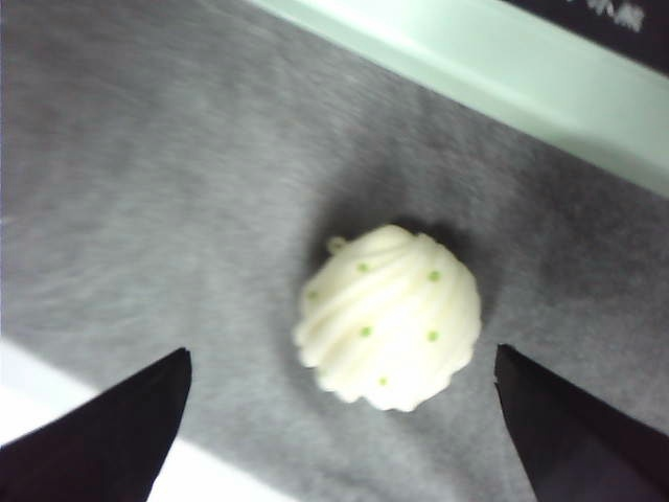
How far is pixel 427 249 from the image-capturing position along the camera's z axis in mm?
141

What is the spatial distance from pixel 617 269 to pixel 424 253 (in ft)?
0.21

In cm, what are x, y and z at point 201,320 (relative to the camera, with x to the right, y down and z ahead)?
(-5.1, 2.6, 17.0)

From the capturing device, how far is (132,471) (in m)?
0.10

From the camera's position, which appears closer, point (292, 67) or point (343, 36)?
point (343, 36)

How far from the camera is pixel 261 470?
0.17 metres

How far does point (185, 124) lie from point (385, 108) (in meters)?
0.07

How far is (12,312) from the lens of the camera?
18.0 cm

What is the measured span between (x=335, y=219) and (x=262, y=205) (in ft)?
0.08

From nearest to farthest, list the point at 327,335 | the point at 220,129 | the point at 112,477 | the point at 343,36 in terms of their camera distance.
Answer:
the point at 112,477 < the point at 343,36 < the point at 327,335 < the point at 220,129

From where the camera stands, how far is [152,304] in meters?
0.17

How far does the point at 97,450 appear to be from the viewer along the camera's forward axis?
0.08m

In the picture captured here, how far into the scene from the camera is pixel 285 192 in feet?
0.53

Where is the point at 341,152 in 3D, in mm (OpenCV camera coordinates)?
(-1, -33, 157)

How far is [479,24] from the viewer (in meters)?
0.10

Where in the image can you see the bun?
(390, 315)

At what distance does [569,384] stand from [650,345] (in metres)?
0.07

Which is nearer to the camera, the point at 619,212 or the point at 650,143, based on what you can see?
the point at 650,143
